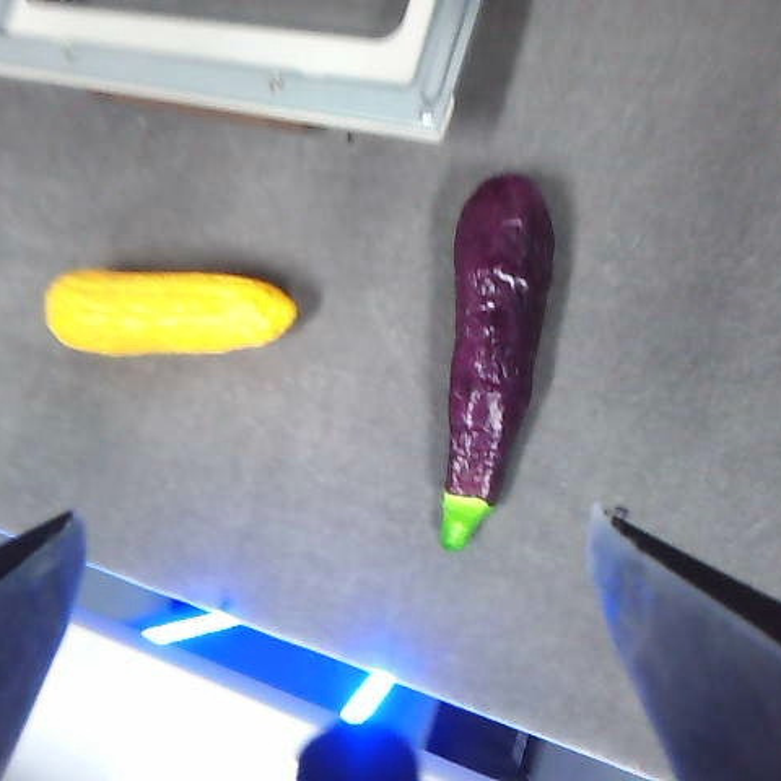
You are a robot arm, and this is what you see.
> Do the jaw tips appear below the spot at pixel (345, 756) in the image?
no
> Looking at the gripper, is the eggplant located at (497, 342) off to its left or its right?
right
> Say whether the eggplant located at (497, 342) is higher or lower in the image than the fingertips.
higher
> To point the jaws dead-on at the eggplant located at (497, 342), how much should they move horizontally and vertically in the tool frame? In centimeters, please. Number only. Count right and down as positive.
(6.4, 2.2)
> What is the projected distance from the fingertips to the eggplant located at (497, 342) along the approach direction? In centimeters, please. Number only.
18.1
